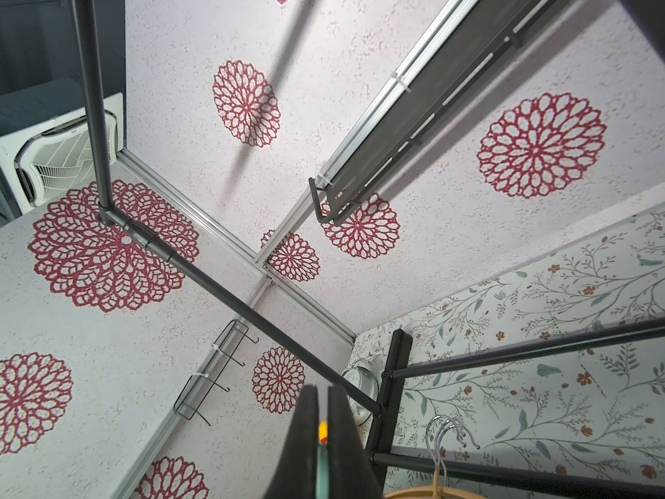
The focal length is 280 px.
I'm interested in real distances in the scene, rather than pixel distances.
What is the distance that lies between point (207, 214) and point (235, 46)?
1.643ft

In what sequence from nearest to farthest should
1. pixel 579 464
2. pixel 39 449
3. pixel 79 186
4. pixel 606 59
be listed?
pixel 579 464 < pixel 606 59 < pixel 39 449 < pixel 79 186

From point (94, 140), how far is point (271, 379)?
27.46 inches

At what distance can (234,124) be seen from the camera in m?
0.639

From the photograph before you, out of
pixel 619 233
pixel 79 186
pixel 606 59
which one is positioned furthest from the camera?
pixel 79 186

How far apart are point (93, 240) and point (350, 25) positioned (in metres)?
0.777

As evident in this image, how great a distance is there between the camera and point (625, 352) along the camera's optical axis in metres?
0.362

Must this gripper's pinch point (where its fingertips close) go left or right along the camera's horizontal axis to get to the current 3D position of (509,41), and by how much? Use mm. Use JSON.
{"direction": "right", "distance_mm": 215}

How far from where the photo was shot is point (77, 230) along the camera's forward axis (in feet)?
2.293

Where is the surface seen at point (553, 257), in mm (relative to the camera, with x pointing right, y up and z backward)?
(405, -13, -527)

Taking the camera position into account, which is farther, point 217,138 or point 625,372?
point 217,138

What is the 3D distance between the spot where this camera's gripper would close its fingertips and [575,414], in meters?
0.434

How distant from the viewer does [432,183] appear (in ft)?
1.886

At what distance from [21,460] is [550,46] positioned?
1.095 metres

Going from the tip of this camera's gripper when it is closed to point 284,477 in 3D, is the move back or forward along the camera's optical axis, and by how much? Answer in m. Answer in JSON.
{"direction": "back", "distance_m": 0.039}

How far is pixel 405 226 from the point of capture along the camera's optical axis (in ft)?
2.178

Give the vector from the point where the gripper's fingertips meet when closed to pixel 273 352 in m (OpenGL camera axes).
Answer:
(-0.183, -0.247, -0.766)

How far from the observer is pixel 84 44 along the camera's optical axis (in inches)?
10.16

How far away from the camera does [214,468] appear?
2.195 ft

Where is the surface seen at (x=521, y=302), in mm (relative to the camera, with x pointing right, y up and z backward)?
(345, -91, -525)

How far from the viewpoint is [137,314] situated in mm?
703

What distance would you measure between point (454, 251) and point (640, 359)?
1.125 ft

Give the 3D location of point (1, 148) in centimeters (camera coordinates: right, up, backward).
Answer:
(-206.3, 58.3, -164.6)

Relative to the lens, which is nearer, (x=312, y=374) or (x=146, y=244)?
(x=146, y=244)

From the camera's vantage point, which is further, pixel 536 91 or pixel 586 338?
pixel 536 91

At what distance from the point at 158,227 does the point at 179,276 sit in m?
0.158

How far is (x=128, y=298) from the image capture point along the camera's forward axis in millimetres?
705
